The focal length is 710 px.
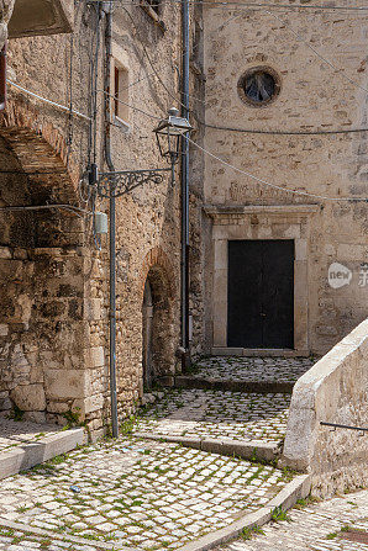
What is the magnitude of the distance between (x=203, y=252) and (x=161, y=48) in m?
4.02

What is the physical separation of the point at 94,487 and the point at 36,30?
4.35 meters

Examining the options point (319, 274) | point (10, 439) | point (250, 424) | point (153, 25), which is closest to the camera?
point (10, 439)

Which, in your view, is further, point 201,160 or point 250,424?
point 201,160

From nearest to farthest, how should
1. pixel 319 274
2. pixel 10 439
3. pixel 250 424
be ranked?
1. pixel 10 439
2. pixel 250 424
3. pixel 319 274

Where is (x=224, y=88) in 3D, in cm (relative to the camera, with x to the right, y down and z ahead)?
(80, -375, 1417)

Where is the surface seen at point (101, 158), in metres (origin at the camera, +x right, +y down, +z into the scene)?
(-1.04, -1.48, 8.98)

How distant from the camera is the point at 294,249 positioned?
13684 mm

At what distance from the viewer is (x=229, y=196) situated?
14066 millimetres

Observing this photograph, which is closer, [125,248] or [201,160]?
[125,248]

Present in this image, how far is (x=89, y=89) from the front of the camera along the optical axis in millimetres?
8600

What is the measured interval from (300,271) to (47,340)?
6401 mm

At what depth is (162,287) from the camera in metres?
11.8

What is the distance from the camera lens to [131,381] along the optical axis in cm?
989

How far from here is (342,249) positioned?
13305 millimetres

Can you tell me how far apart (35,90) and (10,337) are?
2.88 metres

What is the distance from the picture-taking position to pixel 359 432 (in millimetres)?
10266

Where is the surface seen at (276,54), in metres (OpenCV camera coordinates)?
(1.80, -4.33, 13.89)

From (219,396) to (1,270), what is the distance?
14.0 ft

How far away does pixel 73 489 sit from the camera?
658 cm

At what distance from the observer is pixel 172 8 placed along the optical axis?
12273mm

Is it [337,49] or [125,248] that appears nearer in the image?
[125,248]

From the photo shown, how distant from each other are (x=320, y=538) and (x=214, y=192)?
342 inches
